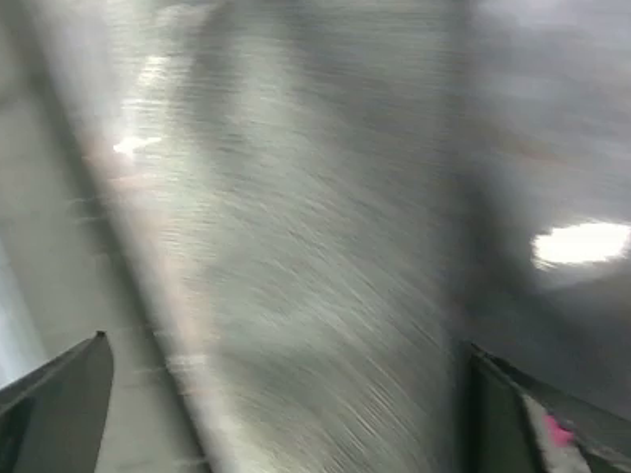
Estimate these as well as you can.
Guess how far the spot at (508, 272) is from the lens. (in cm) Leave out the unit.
13.8
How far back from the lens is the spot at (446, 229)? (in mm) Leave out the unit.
133
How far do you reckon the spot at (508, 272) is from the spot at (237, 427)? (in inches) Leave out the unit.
2.7
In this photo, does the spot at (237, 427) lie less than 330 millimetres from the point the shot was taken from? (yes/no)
yes
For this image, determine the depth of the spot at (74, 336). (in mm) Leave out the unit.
278
